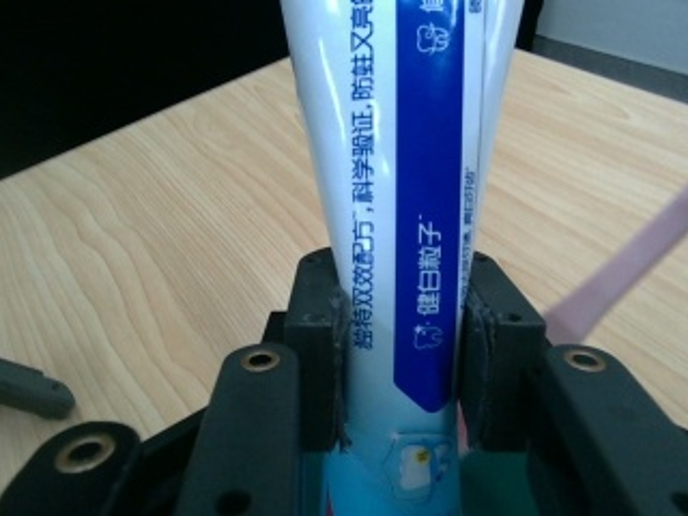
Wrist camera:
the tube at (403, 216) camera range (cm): 7.5
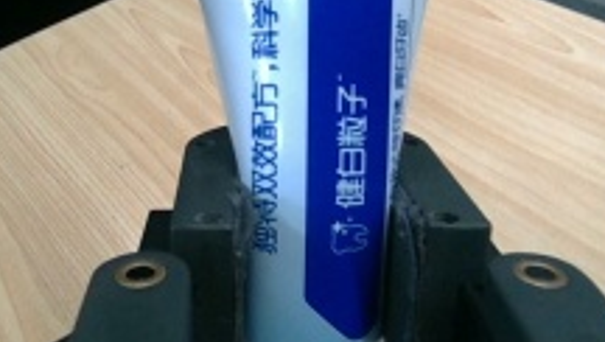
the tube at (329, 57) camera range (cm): 7.4
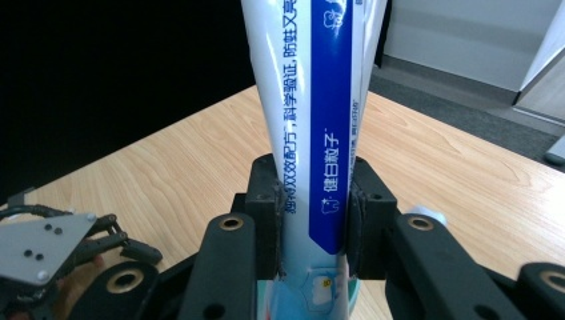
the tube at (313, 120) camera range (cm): 7.4
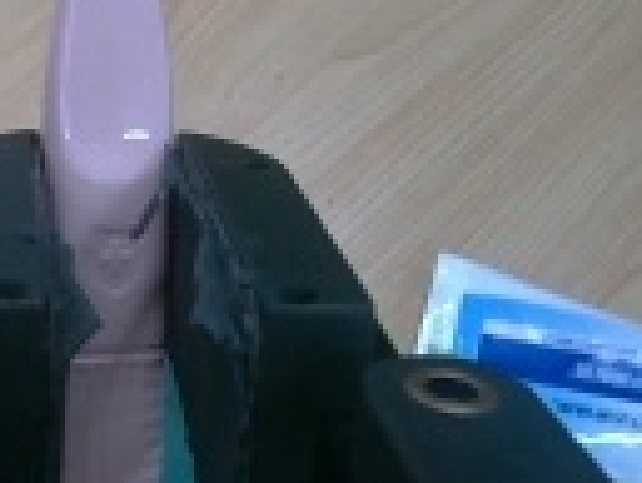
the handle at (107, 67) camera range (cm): 11.3
